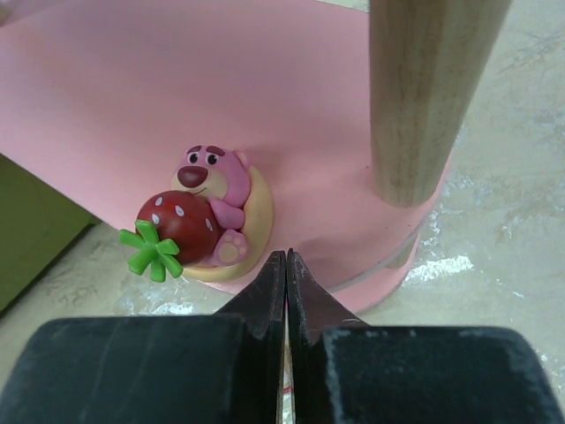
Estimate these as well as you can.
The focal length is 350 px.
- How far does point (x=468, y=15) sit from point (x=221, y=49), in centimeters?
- 18.2 cm
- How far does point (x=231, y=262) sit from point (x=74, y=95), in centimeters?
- 18.5 cm
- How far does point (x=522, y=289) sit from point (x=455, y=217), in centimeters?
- 8.4 cm
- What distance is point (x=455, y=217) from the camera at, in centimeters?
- 33.9 cm
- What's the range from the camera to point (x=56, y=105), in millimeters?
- 237 mm
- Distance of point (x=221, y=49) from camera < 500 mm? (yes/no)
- yes
